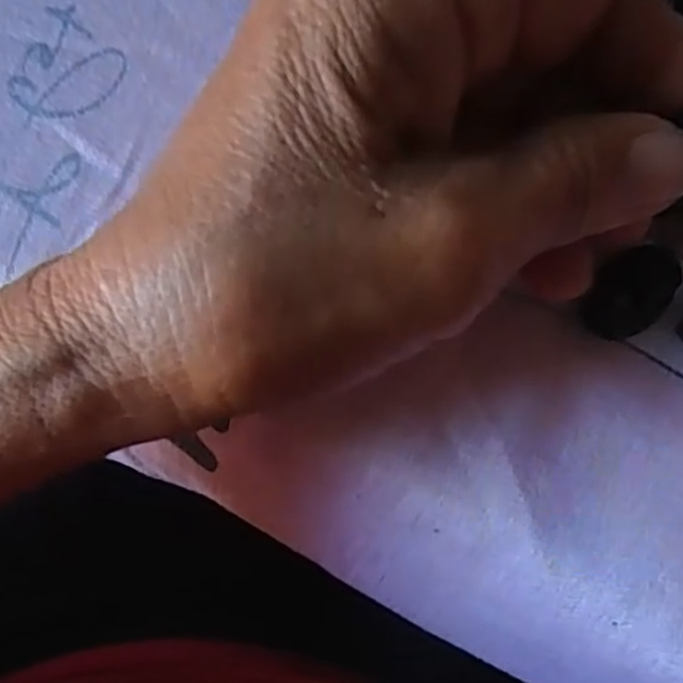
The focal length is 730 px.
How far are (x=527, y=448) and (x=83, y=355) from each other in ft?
0.364

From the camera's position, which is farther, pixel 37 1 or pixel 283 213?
pixel 37 1

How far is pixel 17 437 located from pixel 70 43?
0.112 meters

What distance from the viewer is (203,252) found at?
11.6cm

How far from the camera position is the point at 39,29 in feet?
0.636

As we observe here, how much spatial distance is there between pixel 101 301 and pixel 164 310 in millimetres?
12

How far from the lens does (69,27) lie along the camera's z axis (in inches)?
7.64

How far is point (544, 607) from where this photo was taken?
0.601 ft

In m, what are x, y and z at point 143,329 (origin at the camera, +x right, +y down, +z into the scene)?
(-0.032, -0.001, 0.119)

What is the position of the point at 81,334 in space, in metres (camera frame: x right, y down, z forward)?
(-0.043, 0.000, 0.121)

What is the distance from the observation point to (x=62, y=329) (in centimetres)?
12.1

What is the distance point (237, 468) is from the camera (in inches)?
7.82

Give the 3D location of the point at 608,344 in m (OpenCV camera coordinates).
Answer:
(0.065, 0.003, 0.185)

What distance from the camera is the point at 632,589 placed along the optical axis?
179 millimetres

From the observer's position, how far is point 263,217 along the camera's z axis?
117 mm

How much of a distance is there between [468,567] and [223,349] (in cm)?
10.5

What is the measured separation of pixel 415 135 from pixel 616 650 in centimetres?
13.8

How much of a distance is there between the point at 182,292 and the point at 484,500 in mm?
101

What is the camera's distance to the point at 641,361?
18.5 centimetres
